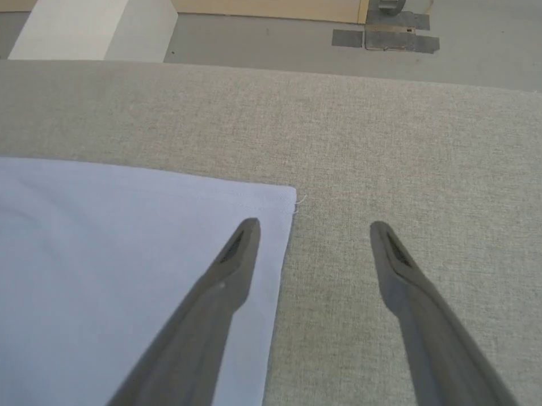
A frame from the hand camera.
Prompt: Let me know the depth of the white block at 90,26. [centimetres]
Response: around 58 centimetres

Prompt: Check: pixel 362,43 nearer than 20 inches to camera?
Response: no

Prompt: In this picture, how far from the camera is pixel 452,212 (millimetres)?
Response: around 170 millimetres

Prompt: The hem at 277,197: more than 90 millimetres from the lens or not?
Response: yes

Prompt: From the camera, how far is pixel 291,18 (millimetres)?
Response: around 681 millimetres

